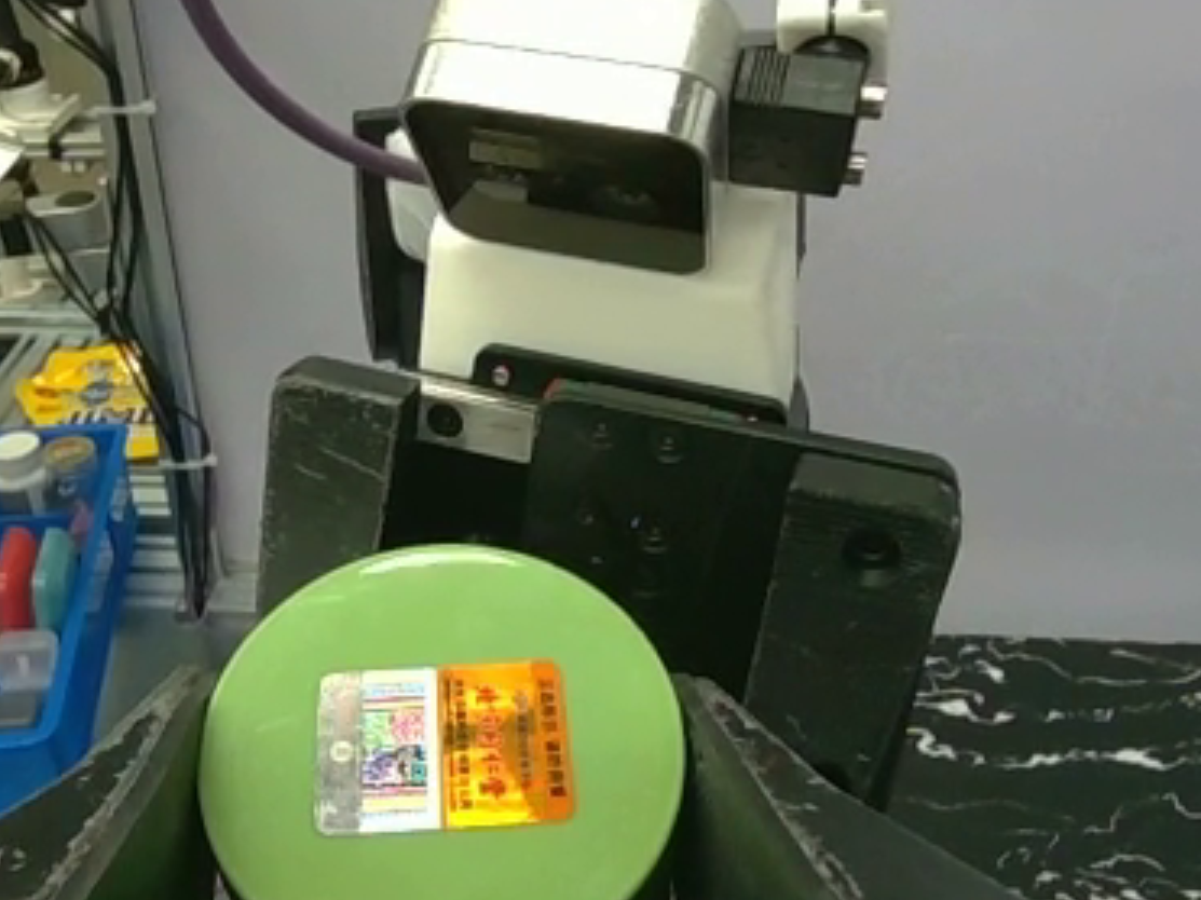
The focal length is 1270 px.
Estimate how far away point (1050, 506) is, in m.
0.855
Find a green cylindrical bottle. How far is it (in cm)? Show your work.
Position in the image: (438, 778)
Edges: (215, 848), (668, 848)
Size in the image = 668 - 215 = 453 px
Actual size ~ 4.3 cm
Depth = focal length * actual size / size in the image = 1270 * 4.3 / 453 = 12.1 cm
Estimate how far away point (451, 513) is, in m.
0.205
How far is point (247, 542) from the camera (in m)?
0.903
